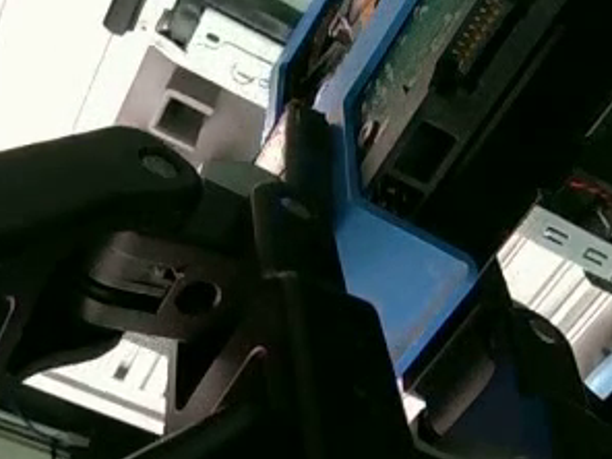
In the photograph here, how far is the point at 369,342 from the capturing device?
9.4 centimetres

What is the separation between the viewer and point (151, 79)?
1.630 ft

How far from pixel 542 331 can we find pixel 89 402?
0.558 metres

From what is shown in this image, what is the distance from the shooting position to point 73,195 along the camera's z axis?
0.316 ft

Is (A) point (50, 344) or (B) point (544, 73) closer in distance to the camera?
(A) point (50, 344)

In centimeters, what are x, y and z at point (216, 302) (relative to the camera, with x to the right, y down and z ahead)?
(-1.2, 1.0, 11.1)

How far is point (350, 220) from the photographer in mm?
133

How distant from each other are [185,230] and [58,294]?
18mm

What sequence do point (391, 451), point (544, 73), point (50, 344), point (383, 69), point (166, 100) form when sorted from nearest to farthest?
point (391, 451) < point (50, 344) < point (544, 73) < point (383, 69) < point (166, 100)

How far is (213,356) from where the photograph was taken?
0.111 meters

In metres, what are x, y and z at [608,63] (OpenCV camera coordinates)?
(0.046, -0.025, 0.125)

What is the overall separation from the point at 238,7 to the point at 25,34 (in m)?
0.226

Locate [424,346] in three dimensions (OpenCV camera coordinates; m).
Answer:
(0.020, 0.020, 0.139)

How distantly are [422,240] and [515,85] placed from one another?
0.028m

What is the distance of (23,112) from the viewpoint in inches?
20.41

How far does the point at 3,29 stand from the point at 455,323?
43.2 cm

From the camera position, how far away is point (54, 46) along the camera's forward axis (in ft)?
1.630

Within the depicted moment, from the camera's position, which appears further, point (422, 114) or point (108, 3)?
point (108, 3)

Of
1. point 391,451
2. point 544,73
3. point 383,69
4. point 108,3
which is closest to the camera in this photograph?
point 391,451

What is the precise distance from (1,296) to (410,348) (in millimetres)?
73

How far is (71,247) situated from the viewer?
0.096 m

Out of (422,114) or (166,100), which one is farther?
(166,100)

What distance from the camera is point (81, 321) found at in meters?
0.105
